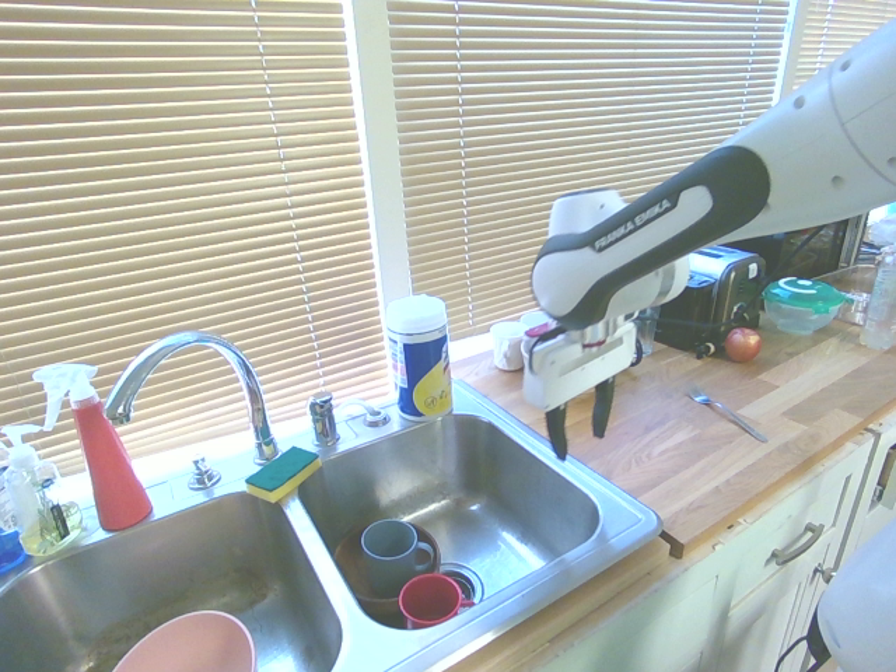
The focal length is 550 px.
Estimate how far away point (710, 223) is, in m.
0.423
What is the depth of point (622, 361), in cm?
76.6
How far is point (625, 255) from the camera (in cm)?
48.5
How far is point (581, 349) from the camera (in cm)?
69.5
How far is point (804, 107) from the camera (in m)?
0.386
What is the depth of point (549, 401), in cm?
68.0
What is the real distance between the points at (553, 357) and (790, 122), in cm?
34.8
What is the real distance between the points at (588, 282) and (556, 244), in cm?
5.8
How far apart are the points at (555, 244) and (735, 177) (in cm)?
18.5
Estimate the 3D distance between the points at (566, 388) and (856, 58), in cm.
43.4
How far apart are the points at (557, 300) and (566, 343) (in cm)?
14.7
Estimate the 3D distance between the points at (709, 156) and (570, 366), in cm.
32.9
